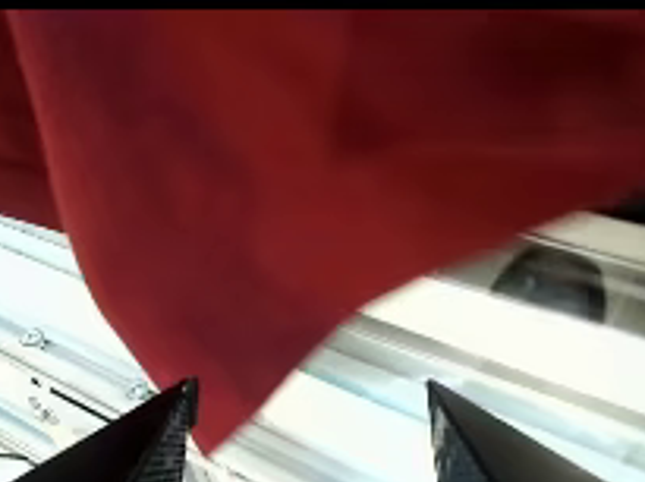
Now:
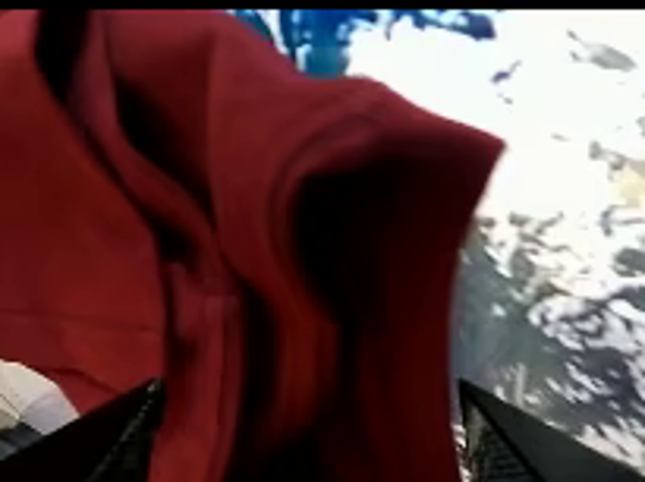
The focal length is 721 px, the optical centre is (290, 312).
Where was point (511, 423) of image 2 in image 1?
on the gripper
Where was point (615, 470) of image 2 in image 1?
on the gripper
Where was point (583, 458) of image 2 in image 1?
on the gripper
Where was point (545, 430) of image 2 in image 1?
on the gripper
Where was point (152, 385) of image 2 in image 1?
on the gripper
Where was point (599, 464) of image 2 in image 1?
on the gripper
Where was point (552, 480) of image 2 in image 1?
on the gripper
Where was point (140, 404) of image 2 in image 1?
on the gripper
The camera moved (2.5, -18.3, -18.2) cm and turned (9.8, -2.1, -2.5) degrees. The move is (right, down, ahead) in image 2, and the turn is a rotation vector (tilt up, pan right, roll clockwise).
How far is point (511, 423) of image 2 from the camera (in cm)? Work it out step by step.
Match in image 1: it moves with the camera, so can't triangulate
Depth ≈ 13.9 cm
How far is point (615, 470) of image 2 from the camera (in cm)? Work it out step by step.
Match in image 1: it moves with the camera, so can't triangulate
Depth ≈ 11.9 cm
